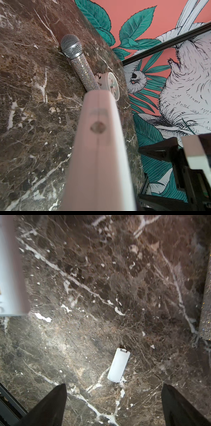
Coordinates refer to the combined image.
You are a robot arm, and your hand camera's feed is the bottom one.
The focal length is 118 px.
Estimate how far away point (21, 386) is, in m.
0.219
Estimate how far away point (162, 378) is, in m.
0.221
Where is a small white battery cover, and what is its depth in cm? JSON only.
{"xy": [118, 364], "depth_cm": 21.1}
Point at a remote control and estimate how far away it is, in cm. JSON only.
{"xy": [5, 269], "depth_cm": 9.1}
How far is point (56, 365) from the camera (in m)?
0.217
